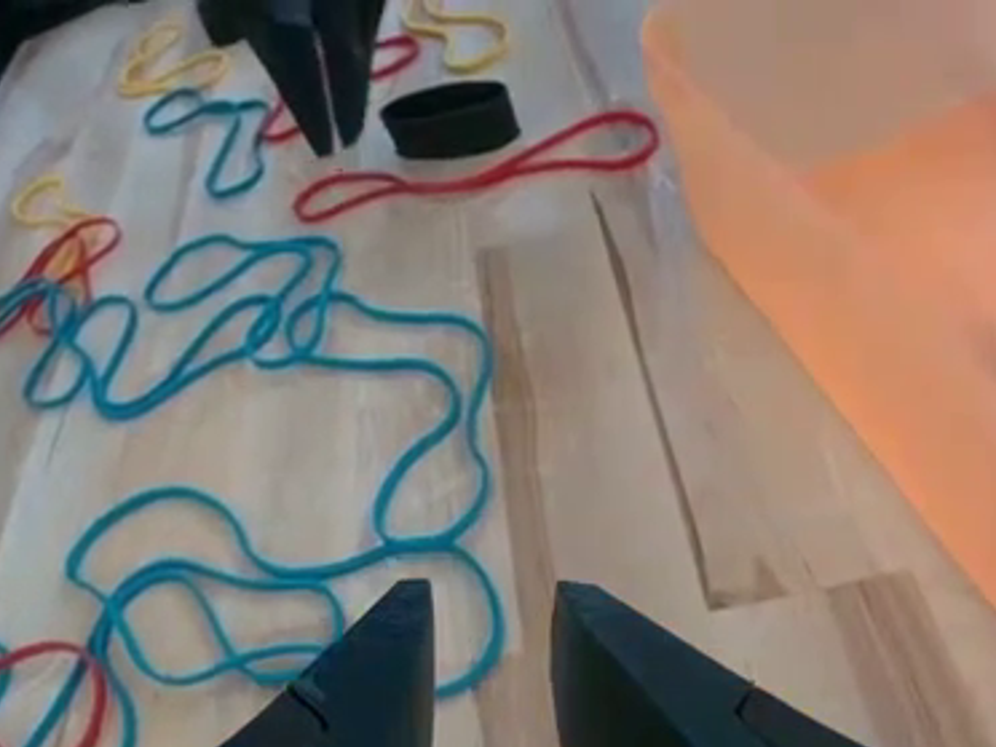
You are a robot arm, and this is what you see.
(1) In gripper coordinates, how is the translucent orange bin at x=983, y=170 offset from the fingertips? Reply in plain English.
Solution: The move is 15.0 cm right, 5.1 cm up and 16.8 cm forward.
